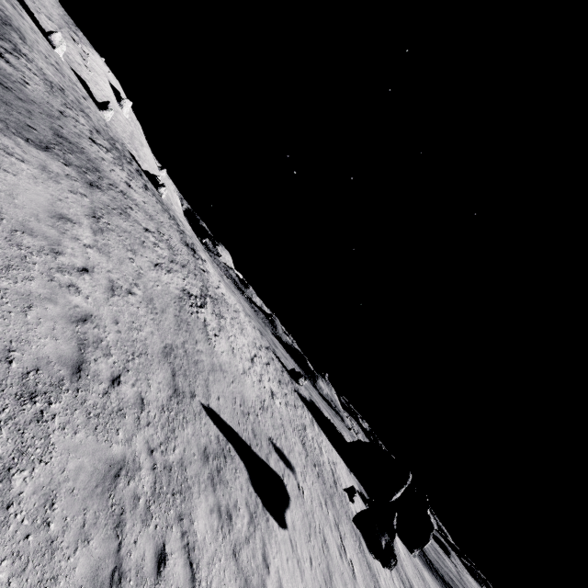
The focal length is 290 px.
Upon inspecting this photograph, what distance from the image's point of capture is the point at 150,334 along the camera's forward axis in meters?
11.1

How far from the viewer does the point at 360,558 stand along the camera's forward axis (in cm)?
2052

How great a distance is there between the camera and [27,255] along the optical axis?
7.43m

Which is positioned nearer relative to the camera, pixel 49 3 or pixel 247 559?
pixel 247 559

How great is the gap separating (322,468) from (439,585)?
75604mm

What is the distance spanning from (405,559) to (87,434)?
163 ft

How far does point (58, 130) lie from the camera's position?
551 inches

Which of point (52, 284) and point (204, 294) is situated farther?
point (204, 294)

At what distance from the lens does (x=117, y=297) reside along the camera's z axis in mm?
10344

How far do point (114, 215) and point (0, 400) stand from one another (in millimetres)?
11143

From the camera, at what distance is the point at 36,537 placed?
4336 millimetres

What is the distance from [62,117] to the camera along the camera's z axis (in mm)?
15953

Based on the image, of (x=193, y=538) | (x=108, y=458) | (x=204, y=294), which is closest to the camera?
(x=108, y=458)

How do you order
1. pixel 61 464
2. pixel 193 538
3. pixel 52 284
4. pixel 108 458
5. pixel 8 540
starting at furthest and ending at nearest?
1. pixel 52 284
2. pixel 193 538
3. pixel 108 458
4. pixel 61 464
5. pixel 8 540

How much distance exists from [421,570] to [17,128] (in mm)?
67684

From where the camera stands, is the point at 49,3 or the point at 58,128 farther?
the point at 49,3

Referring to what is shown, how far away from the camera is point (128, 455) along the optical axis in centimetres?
682

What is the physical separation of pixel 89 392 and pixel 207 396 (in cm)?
625

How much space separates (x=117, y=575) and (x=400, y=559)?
44.5 m

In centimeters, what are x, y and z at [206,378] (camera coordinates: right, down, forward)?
(-404, 387, 1355)

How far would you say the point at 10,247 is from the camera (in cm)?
709

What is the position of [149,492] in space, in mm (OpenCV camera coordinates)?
(-3328, 4575, 6762)

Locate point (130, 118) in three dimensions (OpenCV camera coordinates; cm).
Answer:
(-4004, -4320, 7219)
